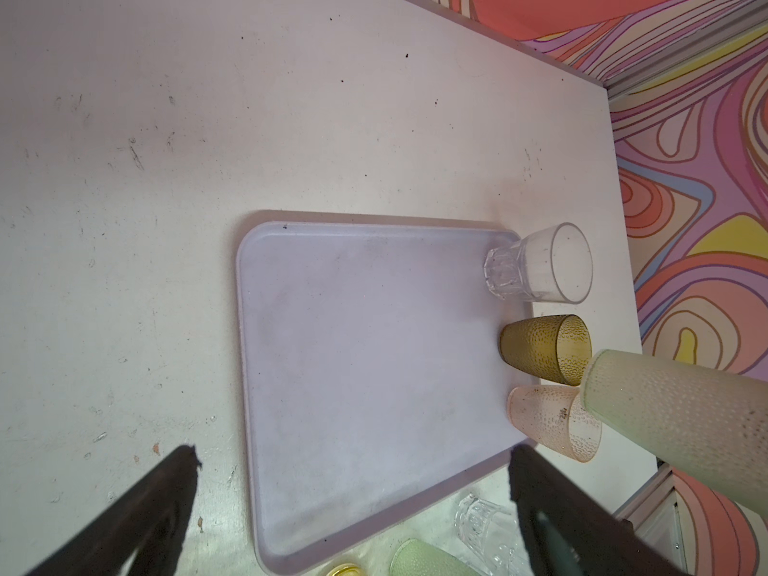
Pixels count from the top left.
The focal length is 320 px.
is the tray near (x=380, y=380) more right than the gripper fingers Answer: Yes
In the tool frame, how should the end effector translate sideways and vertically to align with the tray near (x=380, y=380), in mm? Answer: Right by 29 mm, then down by 138 mm
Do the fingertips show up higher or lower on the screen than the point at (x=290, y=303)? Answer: Lower
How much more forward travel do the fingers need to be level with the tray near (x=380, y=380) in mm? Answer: 183 mm
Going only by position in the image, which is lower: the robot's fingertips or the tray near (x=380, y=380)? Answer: The robot's fingertips
